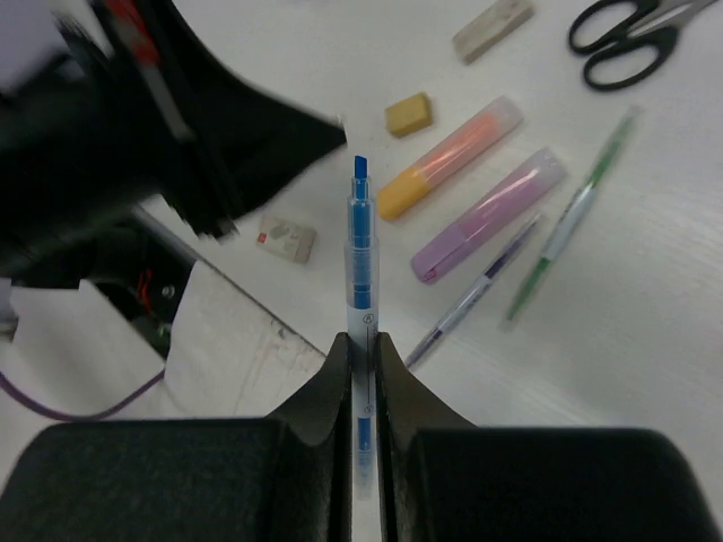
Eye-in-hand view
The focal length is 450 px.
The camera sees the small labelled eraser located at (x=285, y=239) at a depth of 38.0 centimetres.
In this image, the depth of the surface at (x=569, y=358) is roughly 26.6 centimetres.
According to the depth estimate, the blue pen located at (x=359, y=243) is 12.2 centimetres from the camera.
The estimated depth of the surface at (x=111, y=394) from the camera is 53.3 centimetres.
